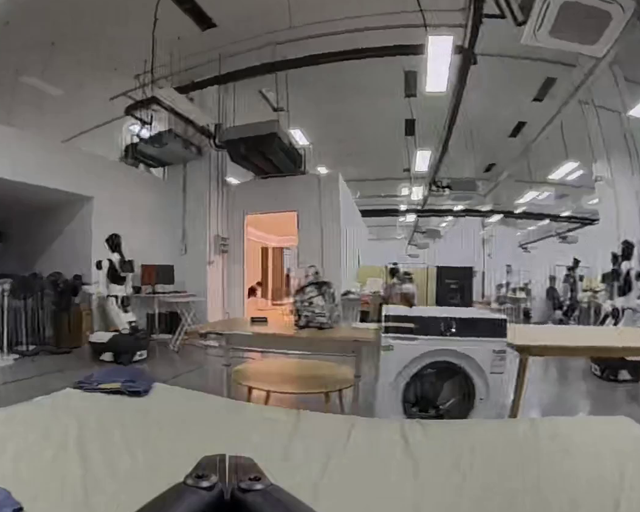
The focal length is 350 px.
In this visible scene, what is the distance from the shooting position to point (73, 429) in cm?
64.0

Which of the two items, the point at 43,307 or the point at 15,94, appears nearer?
the point at 43,307

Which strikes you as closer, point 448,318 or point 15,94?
point 448,318

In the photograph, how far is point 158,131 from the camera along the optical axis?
18.240 ft

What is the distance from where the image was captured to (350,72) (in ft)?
22.335

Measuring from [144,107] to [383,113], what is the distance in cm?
593.6

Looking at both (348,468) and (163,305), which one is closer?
(348,468)

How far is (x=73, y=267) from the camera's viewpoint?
4.479 metres

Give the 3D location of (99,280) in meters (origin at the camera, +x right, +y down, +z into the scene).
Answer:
(-2.506, 0.221, 3.392)

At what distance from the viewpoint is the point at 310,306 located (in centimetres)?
182.9

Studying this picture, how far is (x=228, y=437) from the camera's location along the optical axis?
77.6cm

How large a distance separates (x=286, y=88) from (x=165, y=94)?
394.5 cm

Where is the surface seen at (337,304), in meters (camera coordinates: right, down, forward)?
(0.095, 0.259, 1.862)

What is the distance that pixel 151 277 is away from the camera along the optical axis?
5.261 m

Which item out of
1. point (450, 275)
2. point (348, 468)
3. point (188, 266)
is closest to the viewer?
point (348, 468)

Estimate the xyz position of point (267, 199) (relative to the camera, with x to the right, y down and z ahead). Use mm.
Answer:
(-1032, -1172, 7003)

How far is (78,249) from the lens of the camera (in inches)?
176.69

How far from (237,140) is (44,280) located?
381.9 centimetres

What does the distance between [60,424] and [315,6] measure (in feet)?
20.109

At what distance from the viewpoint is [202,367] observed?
3655 millimetres

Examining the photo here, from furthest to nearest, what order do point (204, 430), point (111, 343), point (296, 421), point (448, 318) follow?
point (111, 343), point (448, 318), point (296, 421), point (204, 430)

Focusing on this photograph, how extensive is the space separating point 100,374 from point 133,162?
5932 mm

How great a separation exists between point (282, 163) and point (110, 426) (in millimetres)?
6148
